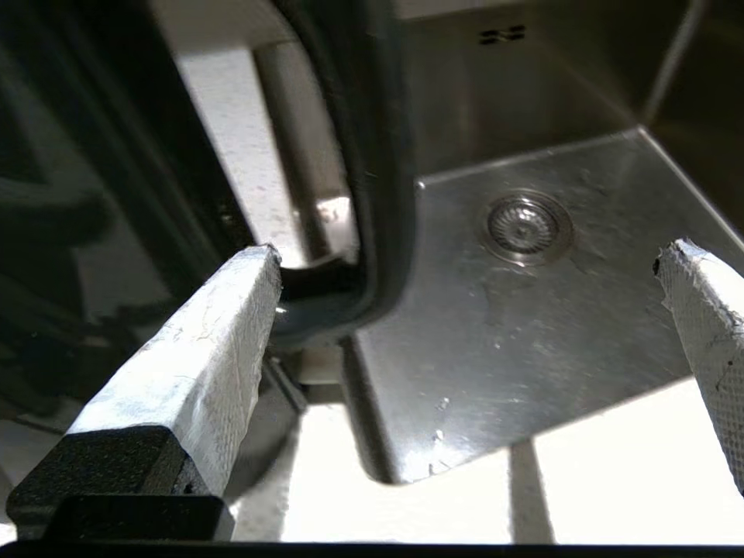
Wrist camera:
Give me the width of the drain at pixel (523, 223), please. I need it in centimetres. Around 11.3 cm
